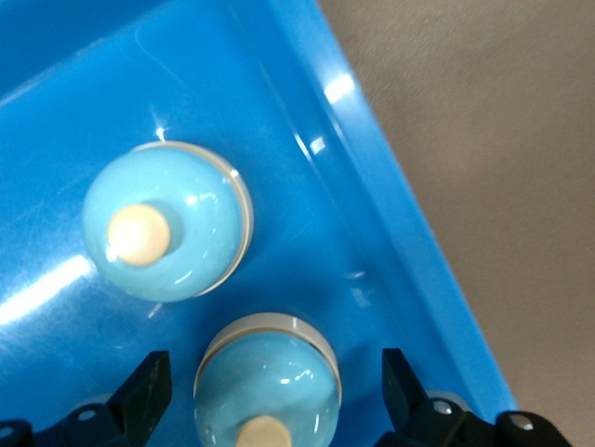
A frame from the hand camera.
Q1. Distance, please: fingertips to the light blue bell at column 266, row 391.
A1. about 3.5 centimetres

